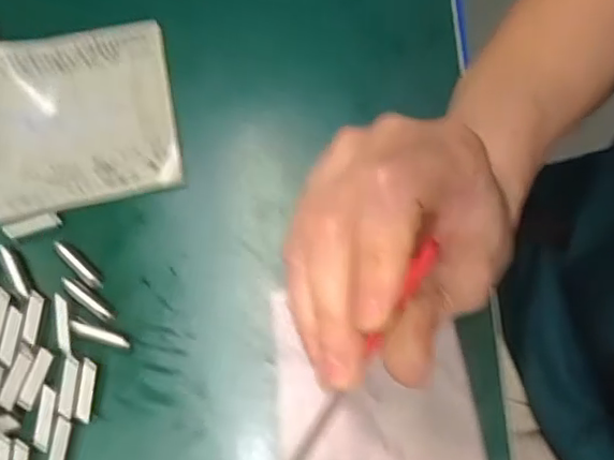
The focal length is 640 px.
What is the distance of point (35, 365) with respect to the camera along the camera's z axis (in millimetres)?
287

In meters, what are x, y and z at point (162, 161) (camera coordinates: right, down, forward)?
(-0.068, -0.033, 0.309)

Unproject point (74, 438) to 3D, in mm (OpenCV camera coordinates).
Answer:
(-98, 88, 281)

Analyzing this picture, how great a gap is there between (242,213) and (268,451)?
4.20 inches

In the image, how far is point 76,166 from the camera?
313mm

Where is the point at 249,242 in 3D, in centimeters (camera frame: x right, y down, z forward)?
(-2.6, 0.6, 30.2)

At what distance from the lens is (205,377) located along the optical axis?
289 millimetres

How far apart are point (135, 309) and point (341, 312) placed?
150 millimetres

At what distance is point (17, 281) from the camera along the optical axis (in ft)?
0.972

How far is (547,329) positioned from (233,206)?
21.7cm

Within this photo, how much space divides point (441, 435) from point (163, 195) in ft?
0.546

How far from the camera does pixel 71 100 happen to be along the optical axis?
1.061 ft

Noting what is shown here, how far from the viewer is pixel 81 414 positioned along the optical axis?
0.925 feet

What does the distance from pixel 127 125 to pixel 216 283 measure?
9.1cm

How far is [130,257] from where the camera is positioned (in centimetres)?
30.3

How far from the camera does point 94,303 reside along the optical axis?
295 mm

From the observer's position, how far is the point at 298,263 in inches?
7.30

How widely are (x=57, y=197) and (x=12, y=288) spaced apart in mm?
46
